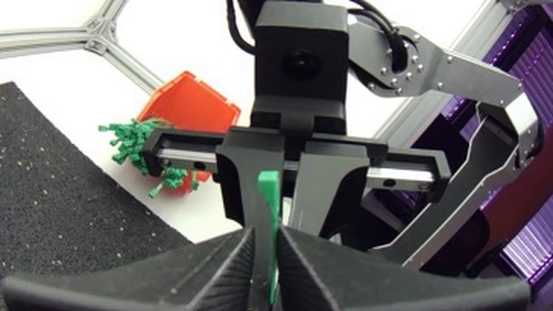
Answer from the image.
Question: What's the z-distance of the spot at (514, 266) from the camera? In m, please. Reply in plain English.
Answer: 2.80 meters from the camera.

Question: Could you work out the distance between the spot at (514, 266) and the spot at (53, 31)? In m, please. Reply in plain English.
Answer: approx 3.93 meters

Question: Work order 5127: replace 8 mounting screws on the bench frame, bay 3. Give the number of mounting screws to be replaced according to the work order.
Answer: The work order calls for 8 mounting screws to be replaced.

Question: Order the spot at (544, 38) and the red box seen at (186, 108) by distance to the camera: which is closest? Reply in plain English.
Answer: That would be the red box seen at (186, 108).

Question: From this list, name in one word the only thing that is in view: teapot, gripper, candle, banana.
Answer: Gripper

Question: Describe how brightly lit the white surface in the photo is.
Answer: The white surface is brightly lit.

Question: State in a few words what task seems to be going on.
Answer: Robot handling small green pieces

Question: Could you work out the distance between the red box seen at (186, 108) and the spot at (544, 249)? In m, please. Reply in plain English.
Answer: They're about 3.80 meters apart.

